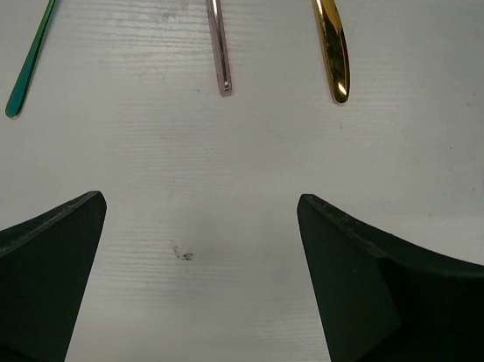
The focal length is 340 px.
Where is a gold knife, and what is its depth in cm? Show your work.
Position in the image: (338, 63)
Opposite edges: (319, 25), (340, 21)
Size in pixels = √((340 − 319)² + (25 − 21)²) = 21 px
Real size ≈ 1.6 cm
Depth = focal length × real size ÷ size in pixels = 340 × 1.6 ÷ 21 = 25.9 cm
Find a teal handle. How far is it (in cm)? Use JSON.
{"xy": [16, 103], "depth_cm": 25.7}
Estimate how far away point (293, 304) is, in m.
0.28
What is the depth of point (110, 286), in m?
0.27
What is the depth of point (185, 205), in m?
0.27
